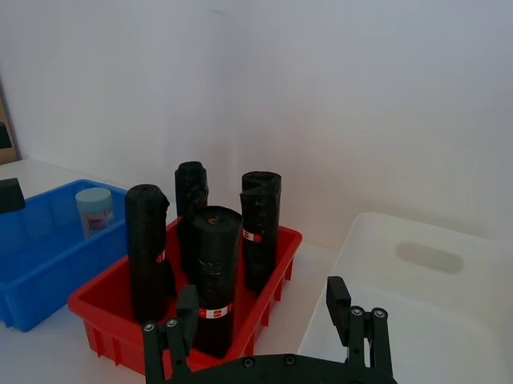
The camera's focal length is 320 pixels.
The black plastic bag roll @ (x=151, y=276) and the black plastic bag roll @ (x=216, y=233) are 0.122 m apart.
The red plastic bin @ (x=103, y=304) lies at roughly 0.330 m from the camera.
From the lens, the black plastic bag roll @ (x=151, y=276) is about 0.337 m away.
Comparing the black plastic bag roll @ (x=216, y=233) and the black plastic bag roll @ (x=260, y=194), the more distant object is the black plastic bag roll @ (x=260, y=194).
